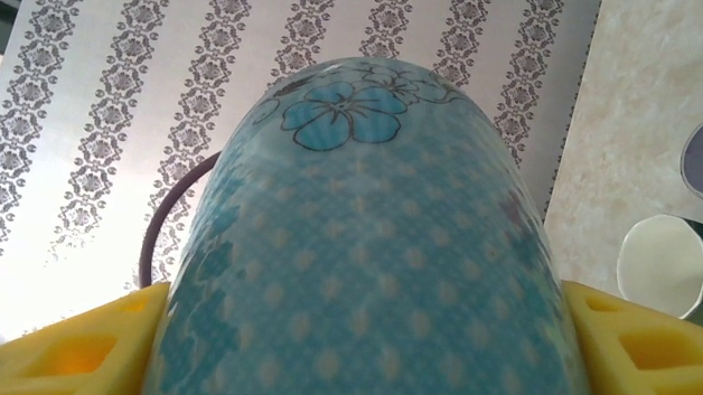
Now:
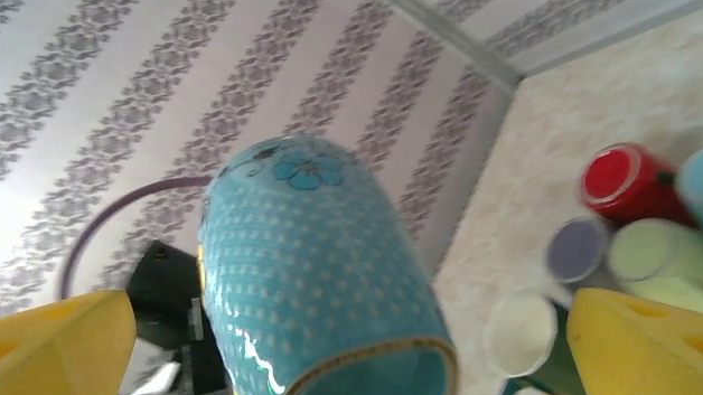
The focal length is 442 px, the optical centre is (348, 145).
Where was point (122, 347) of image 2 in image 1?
on the gripper
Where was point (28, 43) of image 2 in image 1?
[91, 61]
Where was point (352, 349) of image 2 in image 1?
out of view
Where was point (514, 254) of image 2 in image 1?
[639, 162]
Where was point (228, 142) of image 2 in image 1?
hidden
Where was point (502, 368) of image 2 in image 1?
hidden
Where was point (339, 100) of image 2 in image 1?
[401, 31]
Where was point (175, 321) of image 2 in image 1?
hidden
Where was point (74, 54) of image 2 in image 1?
[132, 59]
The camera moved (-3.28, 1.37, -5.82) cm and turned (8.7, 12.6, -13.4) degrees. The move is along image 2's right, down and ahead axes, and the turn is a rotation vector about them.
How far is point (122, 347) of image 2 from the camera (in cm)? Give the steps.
Same point in image 1: it moves with the camera, so can't triangulate
Depth ~ 9.0 cm
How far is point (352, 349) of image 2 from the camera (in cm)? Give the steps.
Same point in image 1: out of view, so can't triangulate
Depth ~ 10.3 cm
